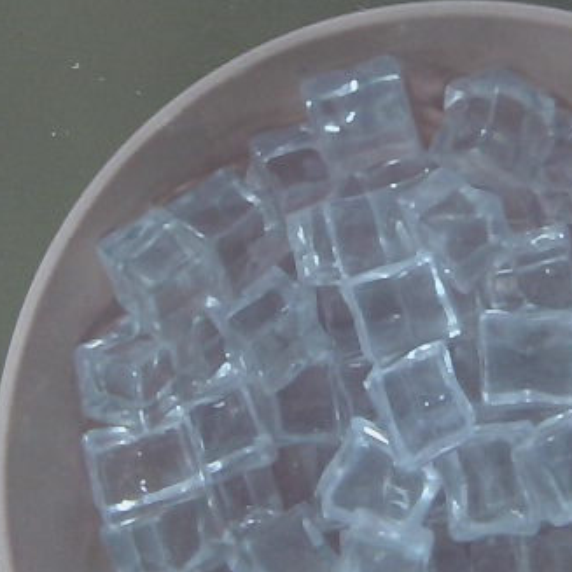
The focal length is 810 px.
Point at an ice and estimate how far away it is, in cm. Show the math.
Location: (424, 408)
Endpoints: (401, 358), (442, 451)
Span in the image = sqrt((442 - 401)**2 + (451 - 358)**2) = 102 px
True span ~ 2.5 cm
Distance from the camera = focal length * true span / span in the image = 810 * 2.5 / 102 = 19.9 cm
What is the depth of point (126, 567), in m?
0.194
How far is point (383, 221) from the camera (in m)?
0.206
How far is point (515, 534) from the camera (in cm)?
20.2
